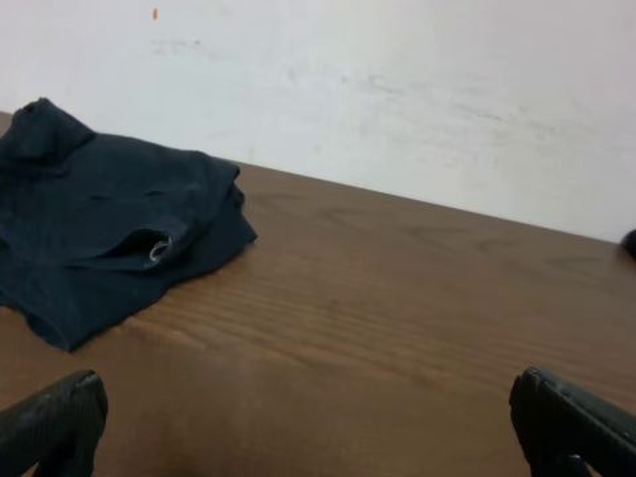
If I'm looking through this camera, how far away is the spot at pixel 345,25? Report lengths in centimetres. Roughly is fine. 52 centimetres
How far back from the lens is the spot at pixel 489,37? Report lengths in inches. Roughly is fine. 21 inches
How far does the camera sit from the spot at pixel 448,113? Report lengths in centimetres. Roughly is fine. 57 centimetres
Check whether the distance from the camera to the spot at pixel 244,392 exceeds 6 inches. yes
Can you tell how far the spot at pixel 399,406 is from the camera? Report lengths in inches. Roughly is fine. 12 inches
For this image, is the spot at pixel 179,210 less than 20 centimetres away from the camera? no
